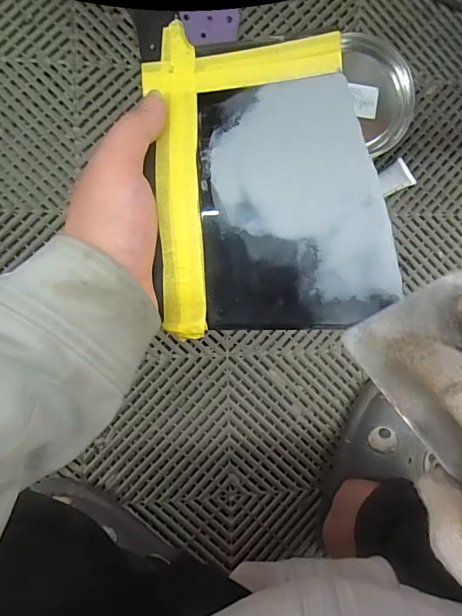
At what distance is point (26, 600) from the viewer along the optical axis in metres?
0.243

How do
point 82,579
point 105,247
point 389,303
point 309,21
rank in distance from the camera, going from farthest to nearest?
point 309,21
point 82,579
point 389,303
point 105,247

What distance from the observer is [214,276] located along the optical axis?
24.8cm

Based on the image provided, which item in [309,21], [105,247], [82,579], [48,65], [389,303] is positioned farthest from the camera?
[309,21]

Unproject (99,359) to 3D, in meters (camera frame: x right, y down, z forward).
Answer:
(-0.064, 0.025, 0.208)

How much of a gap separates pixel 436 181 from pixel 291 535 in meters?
0.551

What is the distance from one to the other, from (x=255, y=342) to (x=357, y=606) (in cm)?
44.0

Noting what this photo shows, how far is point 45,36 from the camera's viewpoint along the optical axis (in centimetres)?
52.6

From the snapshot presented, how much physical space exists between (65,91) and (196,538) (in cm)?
60.5

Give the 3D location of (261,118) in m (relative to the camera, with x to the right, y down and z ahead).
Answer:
(0.018, -0.110, 0.248)

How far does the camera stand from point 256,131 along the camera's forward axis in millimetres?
245

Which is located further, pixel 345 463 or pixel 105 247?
pixel 345 463

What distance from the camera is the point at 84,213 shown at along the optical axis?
0.217 m

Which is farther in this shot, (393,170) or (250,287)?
(393,170)

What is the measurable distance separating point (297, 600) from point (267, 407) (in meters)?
0.431

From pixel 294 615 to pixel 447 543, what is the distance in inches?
2.98

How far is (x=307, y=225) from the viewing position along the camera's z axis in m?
0.234

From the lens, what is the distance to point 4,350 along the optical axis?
0.188m

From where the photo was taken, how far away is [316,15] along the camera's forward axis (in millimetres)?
582

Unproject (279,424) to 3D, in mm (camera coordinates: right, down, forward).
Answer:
(68, 165, 607)

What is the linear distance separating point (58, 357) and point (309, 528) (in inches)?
21.26

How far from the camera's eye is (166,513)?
1.882 feet

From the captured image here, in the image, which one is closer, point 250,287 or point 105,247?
point 105,247
